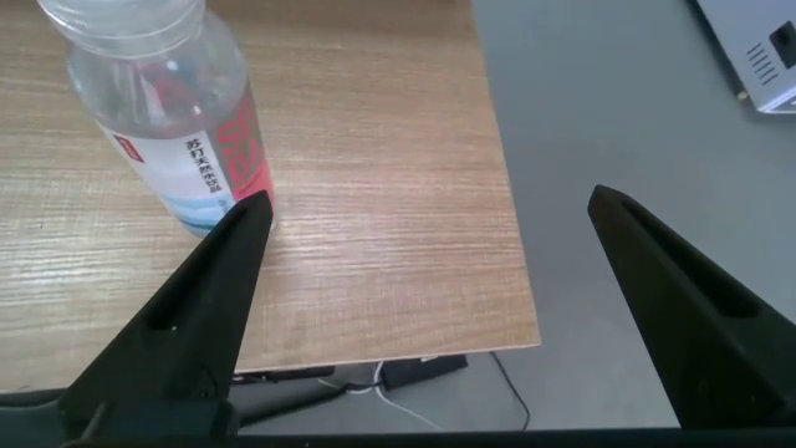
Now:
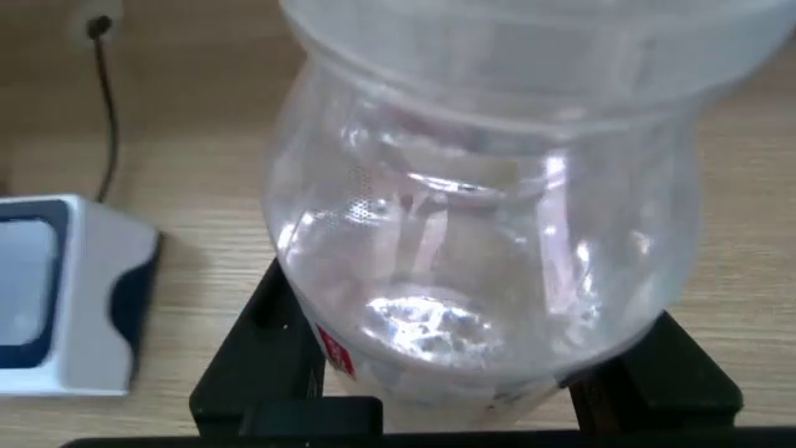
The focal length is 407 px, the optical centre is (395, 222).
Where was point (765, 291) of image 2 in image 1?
[399, 149]
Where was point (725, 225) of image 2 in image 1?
[381, 106]
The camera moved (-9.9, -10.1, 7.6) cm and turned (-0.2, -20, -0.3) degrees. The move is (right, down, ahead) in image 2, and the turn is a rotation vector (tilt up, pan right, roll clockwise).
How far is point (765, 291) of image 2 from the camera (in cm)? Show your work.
In image 1: (399, 149)
Lens distortion: small
Without the rotation = (399, 149) rotated by (0.2, 20, 0.3) degrees = (548, 143)
Shift in x = 548 - 765 = -217 px
Pixels from centre = 548 - 395 = 153 px
Depth = (focal length * move right - pixels from centre * move ahead) / shift = (407 * (-9.9) - 153 * 7.6) / (-217) = (-4029.3 - 1162.8) / (-217) = -5192.1 / (-217) = 23.9 cm
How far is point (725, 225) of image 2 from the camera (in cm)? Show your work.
In image 1: (381, 106)
Lens distortion: small
Without the rotation = (381, 106) rotated by (0.2, 20, 0.3) degrees = (528, 99)
Shift in x = 528 - 725 = -197 px
Pixels from centre = 528 - 395 = 133 px
Depth = (focal length * move right - pixels from centre * move ahead) / shift = (407 * (-9.9) - 133 * 7.6) / (-197) = (-4029.3 - 1010.8) / (-197) = -5040.1 / (-197) = 25.6 cm
